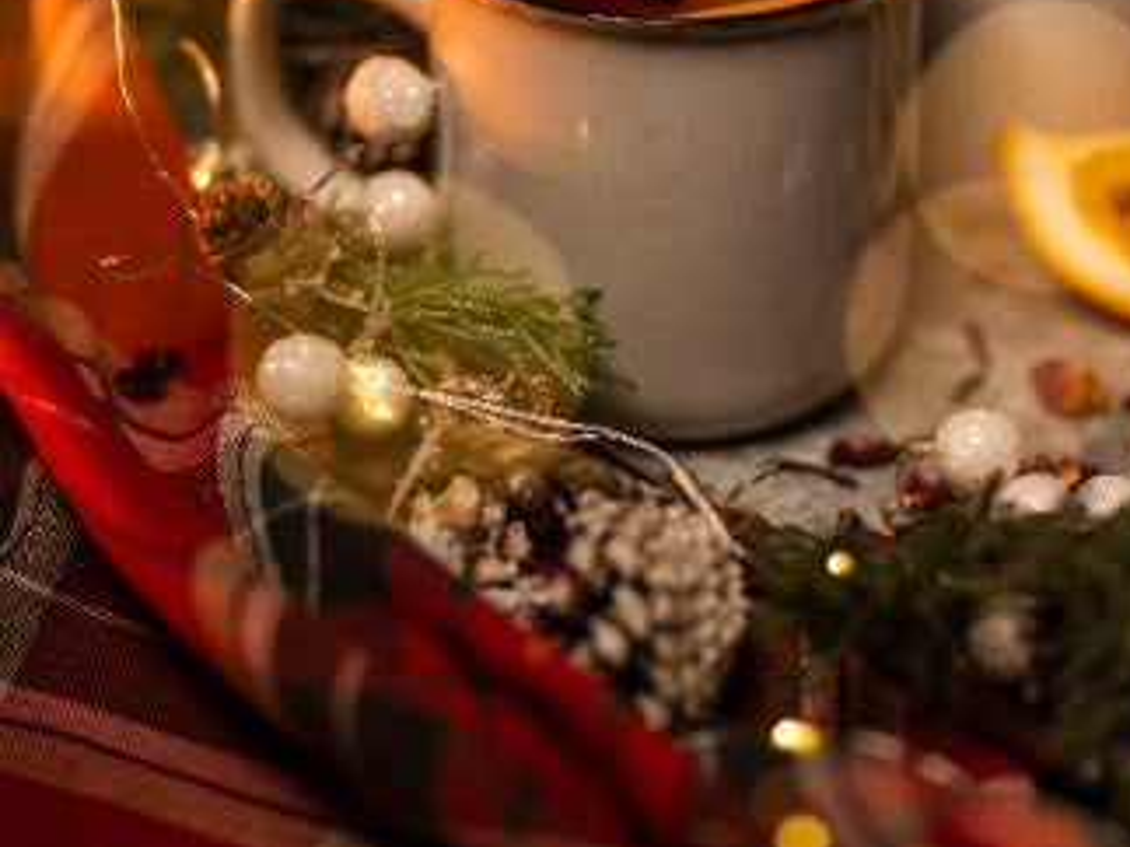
the pine cone seen at [603, 582] range from camera ... 62 cm
the white ceramic mug seen at [648, 110] distance from viewpoint ... 67 cm
distance from camera to the evergreen sprig seen at [407, 295] ... 68 cm
